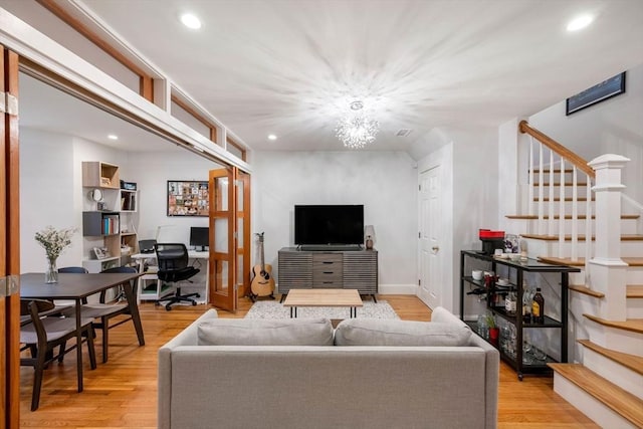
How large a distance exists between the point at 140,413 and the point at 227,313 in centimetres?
201

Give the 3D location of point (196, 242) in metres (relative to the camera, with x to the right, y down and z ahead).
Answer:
(-2.12, 0.48, 4.98)

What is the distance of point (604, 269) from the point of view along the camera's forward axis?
2256 millimetres

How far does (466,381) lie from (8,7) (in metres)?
2.93

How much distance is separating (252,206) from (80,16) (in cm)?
360

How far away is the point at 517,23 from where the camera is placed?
169cm

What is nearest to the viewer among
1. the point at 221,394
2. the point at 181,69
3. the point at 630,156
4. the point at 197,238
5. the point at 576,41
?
the point at 221,394

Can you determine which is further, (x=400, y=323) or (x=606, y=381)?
(x=606, y=381)

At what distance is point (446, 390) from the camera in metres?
1.43

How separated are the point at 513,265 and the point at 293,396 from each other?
87.5 inches

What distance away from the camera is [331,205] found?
495cm

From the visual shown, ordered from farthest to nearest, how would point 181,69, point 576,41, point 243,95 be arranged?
point 243,95 > point 181,69 > point 576,41

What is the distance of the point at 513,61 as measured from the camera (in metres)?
2.11

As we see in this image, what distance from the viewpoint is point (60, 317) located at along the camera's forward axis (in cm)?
276

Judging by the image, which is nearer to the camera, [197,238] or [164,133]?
[164,133]

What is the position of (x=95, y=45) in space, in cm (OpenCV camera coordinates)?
(-138, -104, 180)

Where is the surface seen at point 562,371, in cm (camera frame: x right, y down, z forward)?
(184, 120, 224)

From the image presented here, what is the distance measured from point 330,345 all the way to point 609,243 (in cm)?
230

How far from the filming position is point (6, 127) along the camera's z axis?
1.21m

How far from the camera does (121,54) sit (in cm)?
195

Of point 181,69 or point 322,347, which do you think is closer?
point 322,347

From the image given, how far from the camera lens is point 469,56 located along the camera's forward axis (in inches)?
79.8

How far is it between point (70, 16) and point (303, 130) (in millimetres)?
2467
